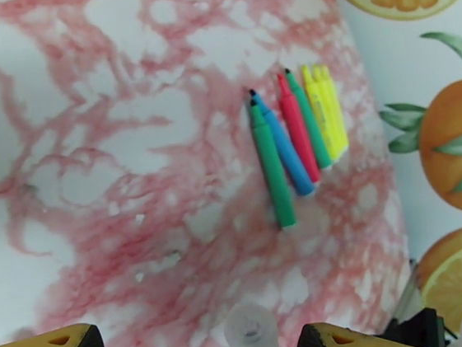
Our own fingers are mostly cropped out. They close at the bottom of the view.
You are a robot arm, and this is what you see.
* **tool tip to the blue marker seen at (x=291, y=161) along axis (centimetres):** 23.7
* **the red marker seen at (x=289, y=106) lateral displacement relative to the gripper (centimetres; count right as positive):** +9.0
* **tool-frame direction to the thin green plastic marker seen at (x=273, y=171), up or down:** down
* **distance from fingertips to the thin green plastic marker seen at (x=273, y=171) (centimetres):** 23.2
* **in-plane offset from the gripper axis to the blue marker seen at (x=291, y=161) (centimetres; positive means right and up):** +8.5, -5.9
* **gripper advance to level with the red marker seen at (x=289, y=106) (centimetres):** 28.2
